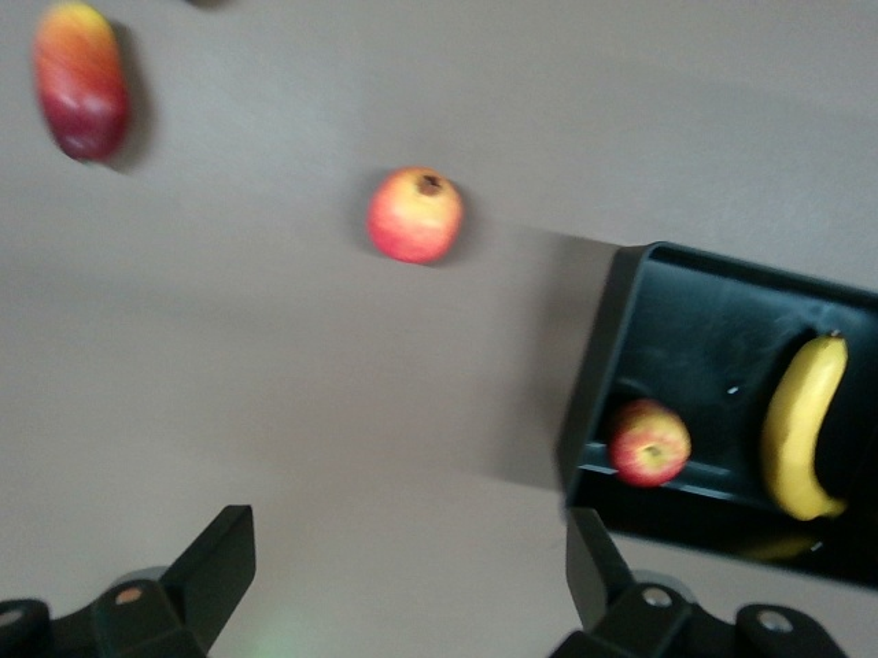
gripper tip distance to the apple at pixel (650, 442)	351 mm
left or right the box at pixel (602, 358)	right
up-down alignment to the box at pixel (602, 358), tool frame	20 mm up
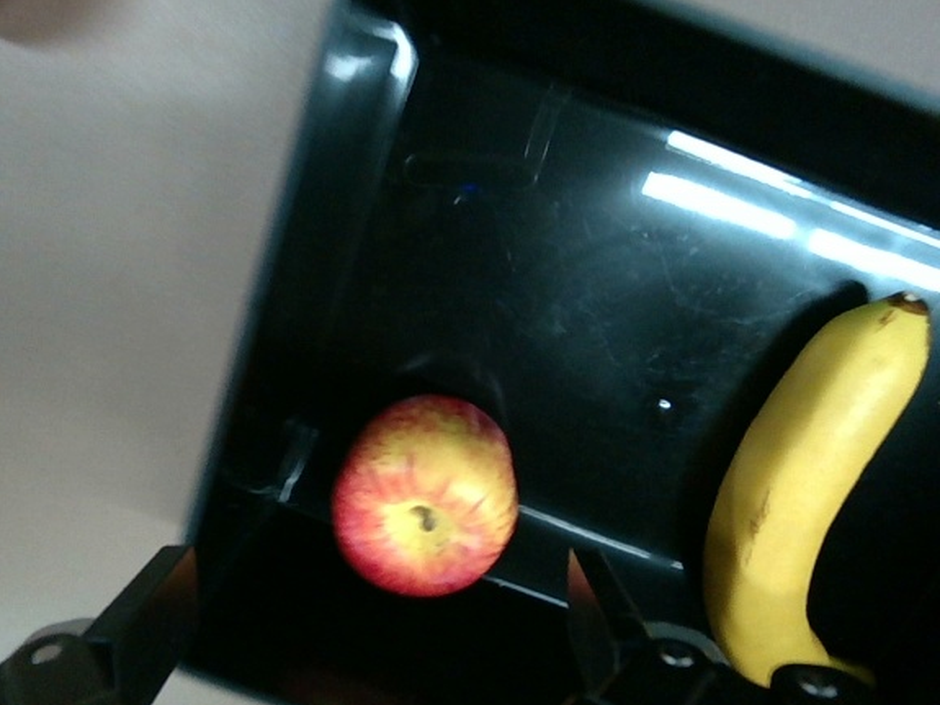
gripper tip distance to the red-and-yellow apple at pixel (425, 496)	62 mm
left or right the banana at pixel (800, 499)	right
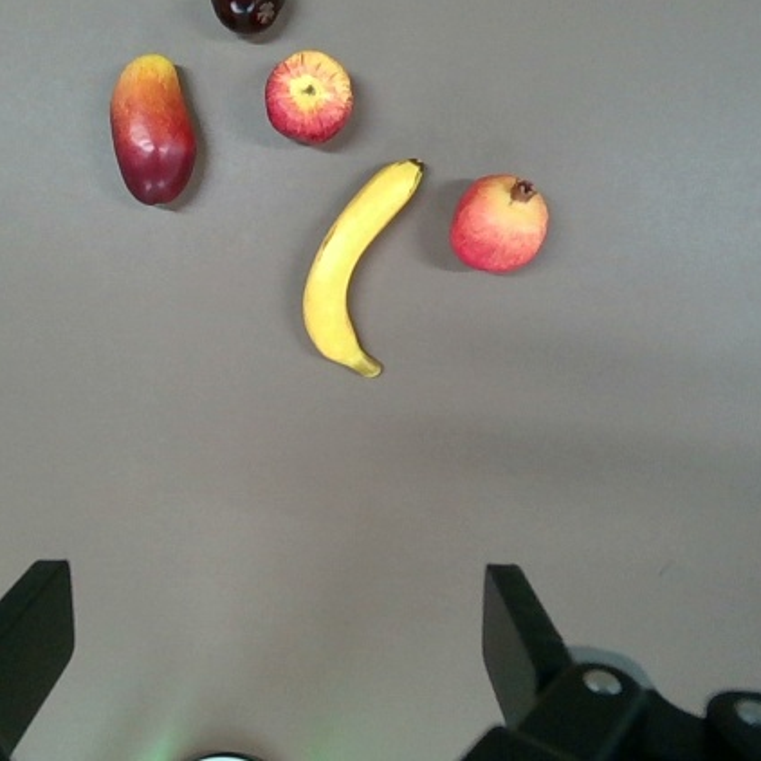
gripper tip distance to the banana at pixel (347, 264)	445 mm
